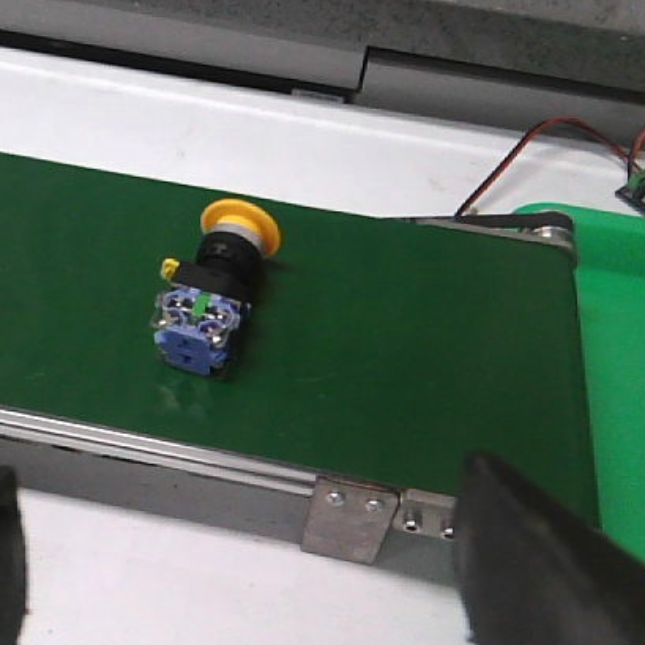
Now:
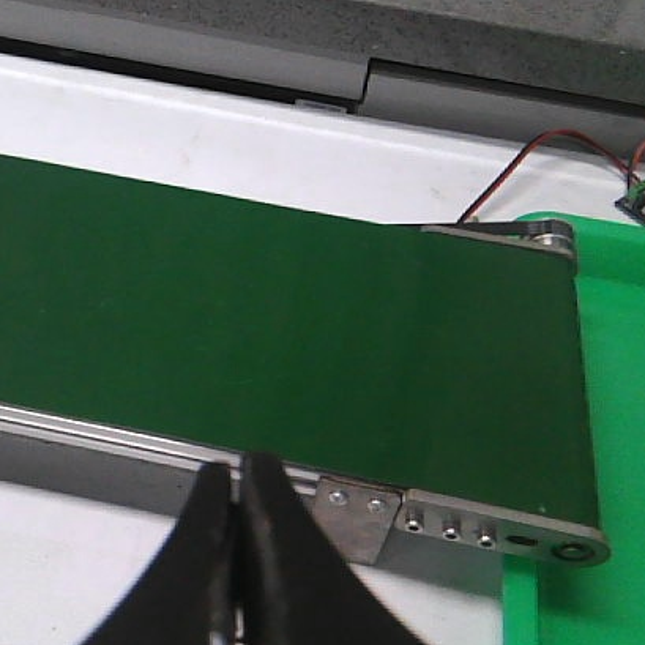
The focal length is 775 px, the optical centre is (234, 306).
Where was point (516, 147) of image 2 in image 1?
[515, 136]
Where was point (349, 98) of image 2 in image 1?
[345, 87]
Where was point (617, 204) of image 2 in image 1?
[618, 193]
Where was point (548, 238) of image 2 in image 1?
[547, 231]
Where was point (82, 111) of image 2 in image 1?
[75, 103]
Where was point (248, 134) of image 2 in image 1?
[243, 125]
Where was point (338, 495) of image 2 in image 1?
[335, 496]
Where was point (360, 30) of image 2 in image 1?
[356, 18]
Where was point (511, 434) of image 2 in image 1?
[510, 432]
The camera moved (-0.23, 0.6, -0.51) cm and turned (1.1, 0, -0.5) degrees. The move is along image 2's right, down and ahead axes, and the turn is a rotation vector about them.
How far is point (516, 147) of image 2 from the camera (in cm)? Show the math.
In image 1: (515, 136)
Lens distortion: small
With the camera's turn undone = (515, 136) rotated by (-1.1, 0, 0.5) degrees = (515, 154)
Shift in y = 154 - 147 = 7 px, too small to triangulate
Depth by eye ≈ 56.3 cm
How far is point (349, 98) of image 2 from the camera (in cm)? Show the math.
In image 1: (345, 87)
Lens distortion: small
With the camera's turn undone = (345, 87) rotated by (-1.1, 0, 0.5) degrees = (346, 104)
Shift in y = 104 - 98 = 6 px, too small to triangulate
Depth by eye ≈ 57.6 cm
